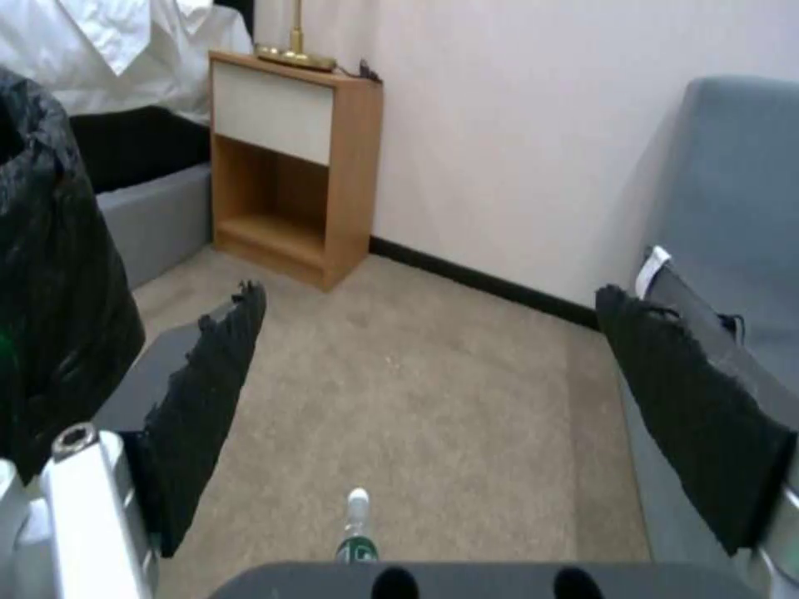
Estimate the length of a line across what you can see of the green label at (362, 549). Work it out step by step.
True size ≈ 5.0 cm
Edge pixels: (338, 549), (376, 549)
Apparent size = 376 − 338 = 38 px
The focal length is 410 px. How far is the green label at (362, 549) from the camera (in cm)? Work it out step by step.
Depth = focal length × true size ÷ apparent size = 410 × 5.0 ÷ 38 = 53.9 cm
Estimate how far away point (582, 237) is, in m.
1.208
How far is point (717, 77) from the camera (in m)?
0.934
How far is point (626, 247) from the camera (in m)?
1.175
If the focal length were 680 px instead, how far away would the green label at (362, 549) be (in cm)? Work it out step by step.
Depth = focal length × true size ÷ apparent size = 680 × 5.0 ÷ 38 = 89.5 cm
